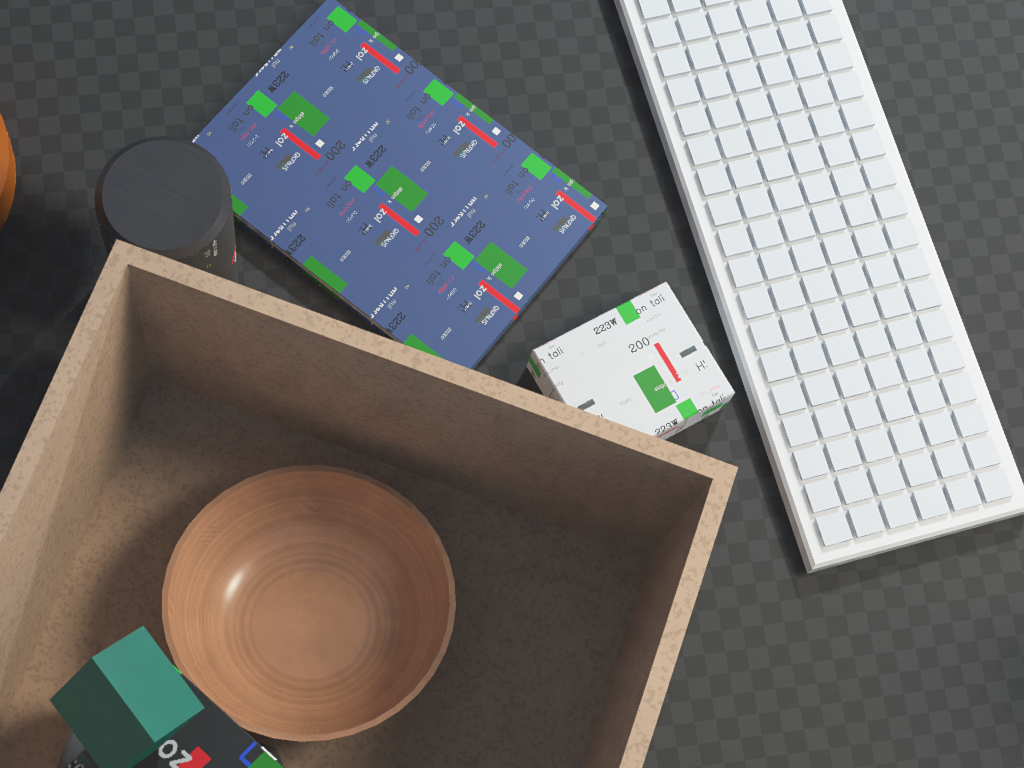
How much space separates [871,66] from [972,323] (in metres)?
0.167

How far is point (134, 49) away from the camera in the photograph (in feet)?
3.536

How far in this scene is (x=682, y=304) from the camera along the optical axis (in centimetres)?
106.6

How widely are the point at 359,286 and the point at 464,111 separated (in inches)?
4.81

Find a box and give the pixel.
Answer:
[635,367]

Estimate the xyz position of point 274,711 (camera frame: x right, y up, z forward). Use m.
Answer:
(-0.118, -0.163, 0.945)

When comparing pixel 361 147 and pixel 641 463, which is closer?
pixel 641 463

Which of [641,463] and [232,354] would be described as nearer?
[641,463]

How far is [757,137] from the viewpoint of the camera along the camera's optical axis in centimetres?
108.4

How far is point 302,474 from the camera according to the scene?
97.5 centimetres

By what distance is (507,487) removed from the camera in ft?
3.216

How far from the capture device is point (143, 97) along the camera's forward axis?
106.9cm

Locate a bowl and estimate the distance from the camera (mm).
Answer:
(309, 602), 981 mm

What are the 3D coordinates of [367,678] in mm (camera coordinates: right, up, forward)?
(-73, -149, 964)

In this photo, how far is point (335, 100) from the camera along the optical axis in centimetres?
106.9

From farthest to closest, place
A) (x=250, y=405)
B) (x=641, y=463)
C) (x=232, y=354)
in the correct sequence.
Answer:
(x=250, y=405) → (x=232, y=354) → (x=641, y=463)

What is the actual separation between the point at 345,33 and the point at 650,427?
288 mm

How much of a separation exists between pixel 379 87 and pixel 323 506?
0.248 m

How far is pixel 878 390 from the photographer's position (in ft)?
3.436
